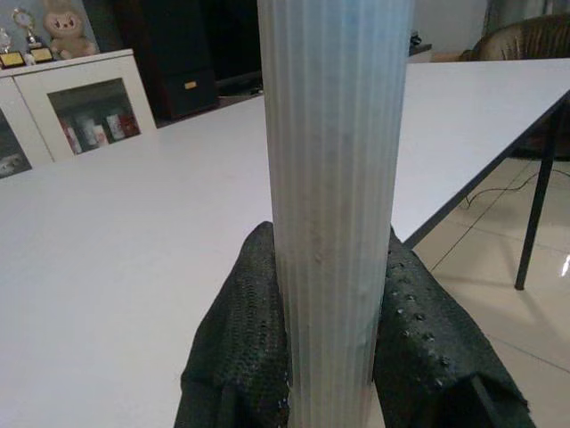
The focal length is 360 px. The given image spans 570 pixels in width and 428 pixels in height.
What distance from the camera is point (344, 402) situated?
7.8 centimetres

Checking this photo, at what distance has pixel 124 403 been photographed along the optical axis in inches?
8.32

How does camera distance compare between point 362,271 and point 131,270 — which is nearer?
point 362,271

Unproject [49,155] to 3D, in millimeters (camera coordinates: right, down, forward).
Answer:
(-709, -176, 1070)

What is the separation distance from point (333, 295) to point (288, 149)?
0.088 ft

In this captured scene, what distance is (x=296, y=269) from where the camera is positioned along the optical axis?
66mm

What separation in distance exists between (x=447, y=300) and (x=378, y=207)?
2.2 centimetres

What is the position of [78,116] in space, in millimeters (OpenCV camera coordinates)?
(-655, -308, 1126)

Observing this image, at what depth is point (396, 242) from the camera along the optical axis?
0.271 feet

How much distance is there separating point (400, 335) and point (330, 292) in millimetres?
14

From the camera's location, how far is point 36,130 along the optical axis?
103.1cm

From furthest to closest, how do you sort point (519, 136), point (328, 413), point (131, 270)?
point (519, 136)
point (131, 270)
point (328, 413)

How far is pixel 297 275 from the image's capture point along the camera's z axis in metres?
0.066

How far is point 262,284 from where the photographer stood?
0.227ft

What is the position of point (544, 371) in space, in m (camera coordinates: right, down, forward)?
(0.638, 0.389, 0.901)

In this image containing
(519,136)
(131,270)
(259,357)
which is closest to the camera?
(259,357)

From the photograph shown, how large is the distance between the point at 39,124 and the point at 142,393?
1.097 metres

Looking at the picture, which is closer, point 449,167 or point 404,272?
point 404,272

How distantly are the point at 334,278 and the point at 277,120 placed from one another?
2.9 centimetres

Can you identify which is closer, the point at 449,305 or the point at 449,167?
the point at 449,305

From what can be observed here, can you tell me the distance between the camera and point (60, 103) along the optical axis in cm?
107.8

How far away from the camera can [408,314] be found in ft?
0.208
